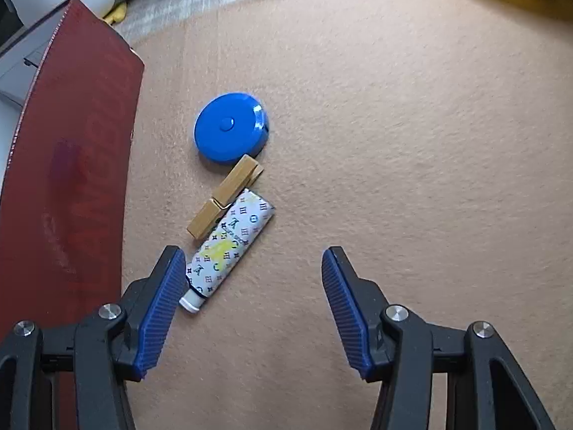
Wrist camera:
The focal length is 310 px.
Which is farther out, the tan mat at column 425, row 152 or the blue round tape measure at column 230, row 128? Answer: blue round tape measure
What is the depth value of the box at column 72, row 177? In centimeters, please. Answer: 17.2
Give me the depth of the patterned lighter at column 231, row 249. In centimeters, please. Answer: 17.3
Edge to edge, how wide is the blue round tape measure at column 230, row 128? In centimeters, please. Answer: 5.1
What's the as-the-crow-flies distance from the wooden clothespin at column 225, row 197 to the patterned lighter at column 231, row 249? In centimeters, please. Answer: 3.1
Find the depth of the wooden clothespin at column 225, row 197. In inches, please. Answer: 7.2
